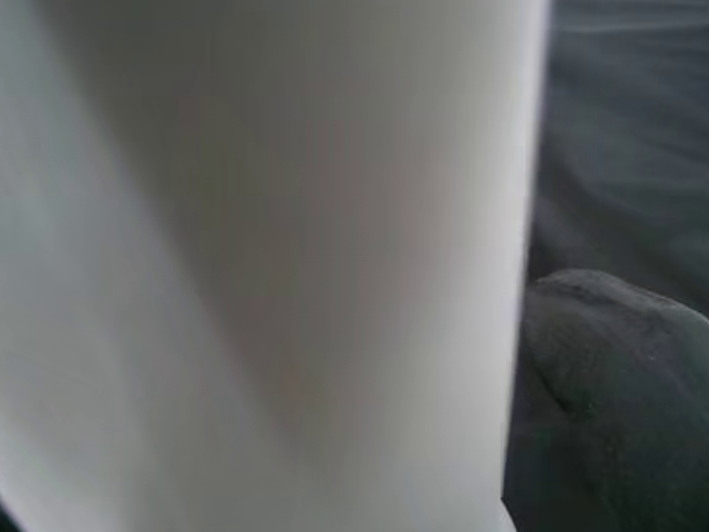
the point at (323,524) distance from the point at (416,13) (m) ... 0.052
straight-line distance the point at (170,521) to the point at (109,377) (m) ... 0.019
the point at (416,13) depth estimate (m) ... 0.048
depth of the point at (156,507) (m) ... 0.066
